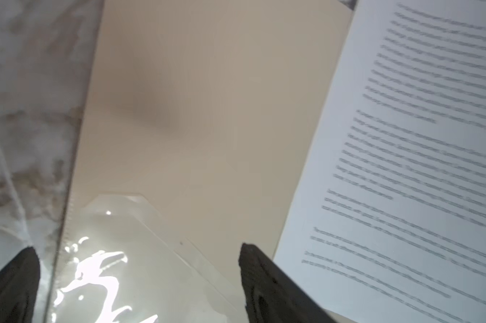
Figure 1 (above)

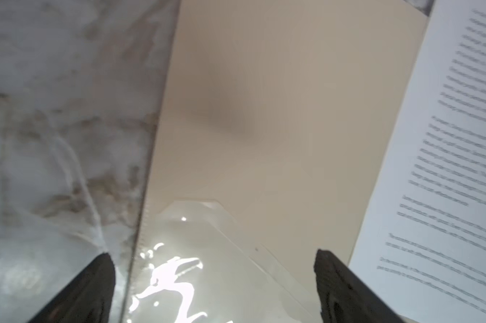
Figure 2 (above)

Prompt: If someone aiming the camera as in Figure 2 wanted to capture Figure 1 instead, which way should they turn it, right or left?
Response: right

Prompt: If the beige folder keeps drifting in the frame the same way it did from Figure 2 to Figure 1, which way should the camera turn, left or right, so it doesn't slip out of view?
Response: left

